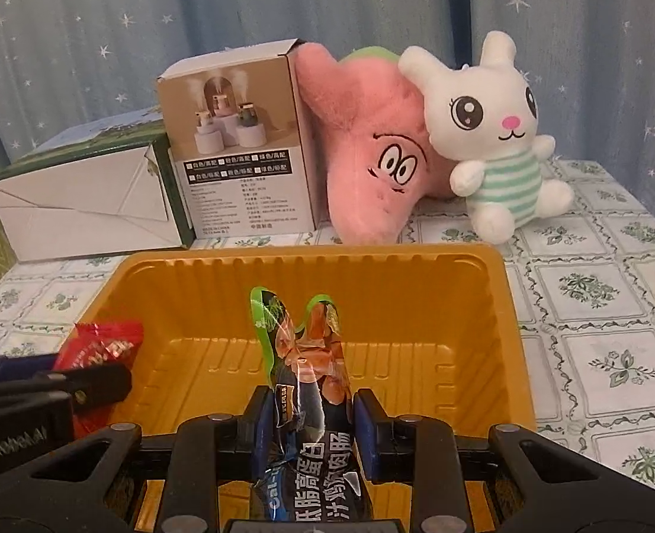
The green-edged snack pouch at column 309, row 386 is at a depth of 135 mm.
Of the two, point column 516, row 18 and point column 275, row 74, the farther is point column 516, row 18.
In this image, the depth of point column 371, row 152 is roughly 396 mm.
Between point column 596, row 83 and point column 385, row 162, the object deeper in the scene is point column 596, row 83.
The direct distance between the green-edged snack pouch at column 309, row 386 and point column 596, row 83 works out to 588 mm.
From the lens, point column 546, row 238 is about 382 mm away.
